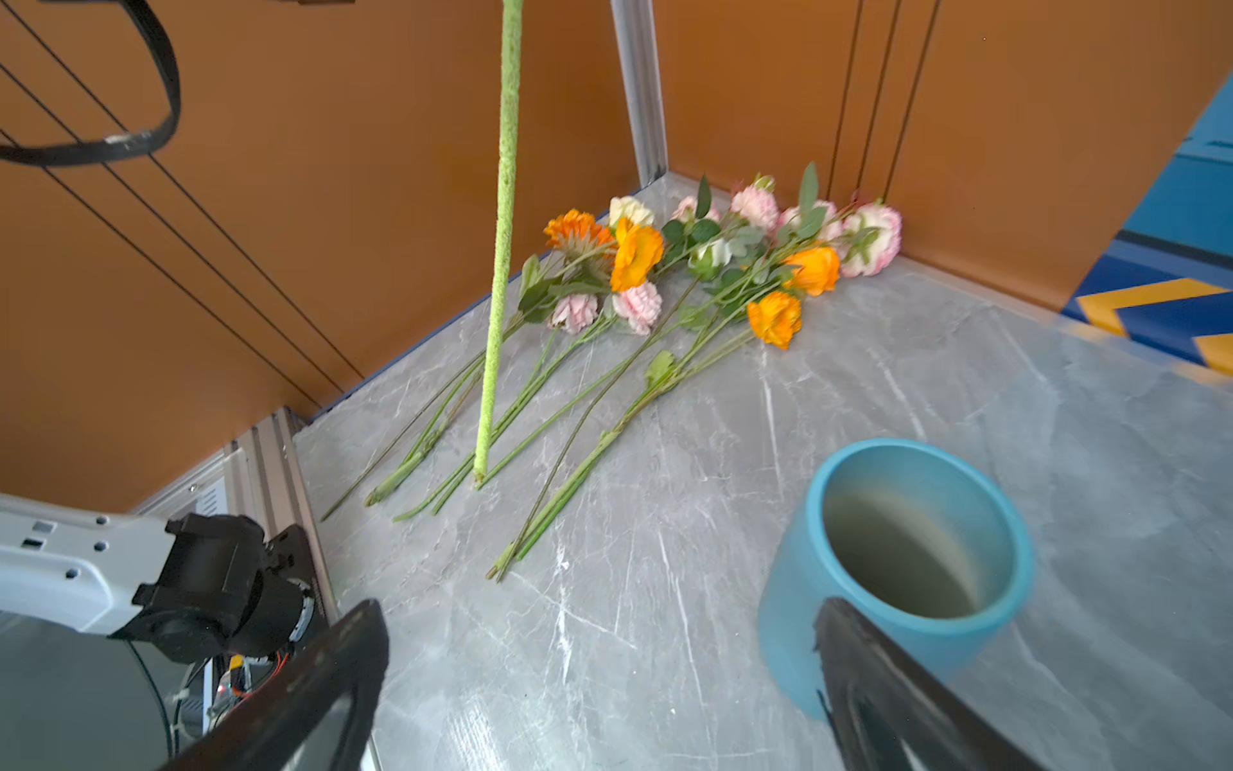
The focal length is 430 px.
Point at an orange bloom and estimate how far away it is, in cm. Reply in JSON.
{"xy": [772, 314], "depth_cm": 47.1}
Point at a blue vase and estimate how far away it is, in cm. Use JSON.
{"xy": [905, 536], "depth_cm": 20.2}
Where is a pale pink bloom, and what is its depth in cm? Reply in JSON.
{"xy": [639, 303], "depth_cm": 52.6}
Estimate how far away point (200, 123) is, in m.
0.450
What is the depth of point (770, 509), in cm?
38.9
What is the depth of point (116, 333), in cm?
49.0
